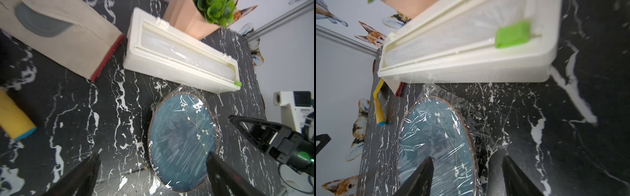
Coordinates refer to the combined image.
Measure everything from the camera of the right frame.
Report the green slider at column 510, row 34's offset above or below the gripper's aim line in the gripper frame. Round it. Tell me briefly. Answer: 9 cm up in the wrist view.
In which direction and by how much should the end effector translate sideways to align with the green slider at column 510, row 34? Round it. Tell me briefly. Answer: Estimate: 3 cm to the right.
how far till the fingertips are even with the green slider at column 510, row 34
Round it. Tell me briefly. Answer: Around 2 cm to go.
How much more forward travel do the fingers need to be level with the plastic wrap at column 465, row 108? Round it. Tell me briefly. Answer: Roughly 11 cm ahead of the tips.
